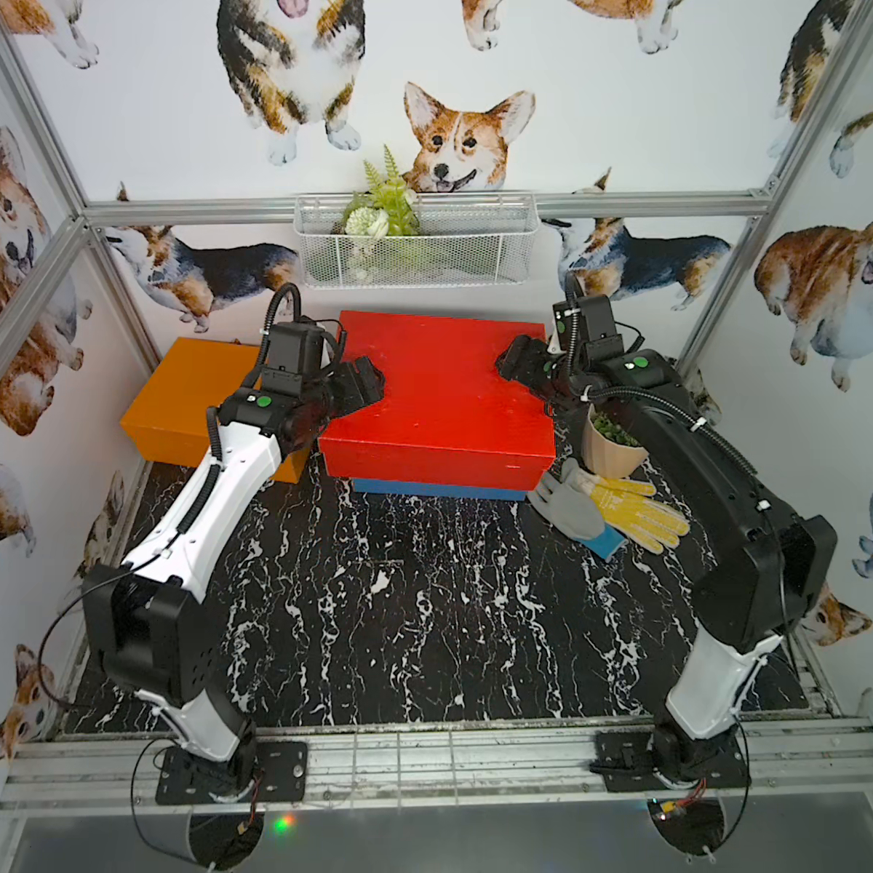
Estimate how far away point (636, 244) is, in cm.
103.8
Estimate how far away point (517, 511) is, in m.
1.023
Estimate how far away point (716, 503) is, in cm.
50.7
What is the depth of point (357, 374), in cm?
74.1
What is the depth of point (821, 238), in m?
0.872
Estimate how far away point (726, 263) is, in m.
1.059
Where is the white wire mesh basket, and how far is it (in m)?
(484, 238), 0.857 m
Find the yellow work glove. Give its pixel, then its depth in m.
(620, 504), 1.019 m
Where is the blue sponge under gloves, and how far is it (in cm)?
(609, 541), 97.4 cm
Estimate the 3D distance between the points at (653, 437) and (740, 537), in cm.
12.1
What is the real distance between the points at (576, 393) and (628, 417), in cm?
7.2
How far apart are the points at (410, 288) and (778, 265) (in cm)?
65.8
